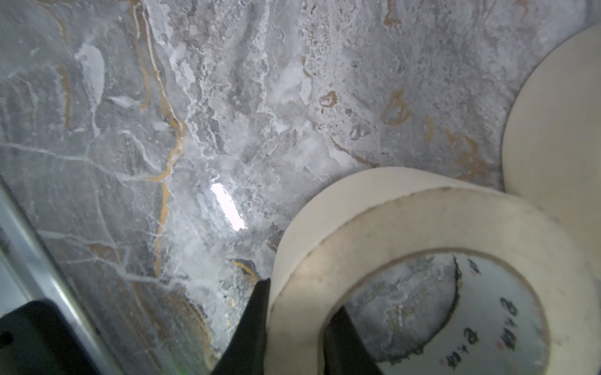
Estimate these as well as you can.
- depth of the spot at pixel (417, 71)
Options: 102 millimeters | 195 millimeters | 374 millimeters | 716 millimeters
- 102 millimeters
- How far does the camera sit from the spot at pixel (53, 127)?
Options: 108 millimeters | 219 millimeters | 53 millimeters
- 108 millimeters
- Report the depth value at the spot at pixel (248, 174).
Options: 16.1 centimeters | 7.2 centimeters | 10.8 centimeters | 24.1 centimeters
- 10.8 centimeters
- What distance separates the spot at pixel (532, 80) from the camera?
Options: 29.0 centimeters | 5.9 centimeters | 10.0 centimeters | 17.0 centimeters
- 10.0 centimeters
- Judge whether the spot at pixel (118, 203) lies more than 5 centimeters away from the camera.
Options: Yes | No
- Yes
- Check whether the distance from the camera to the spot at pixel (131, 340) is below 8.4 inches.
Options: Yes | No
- Yes
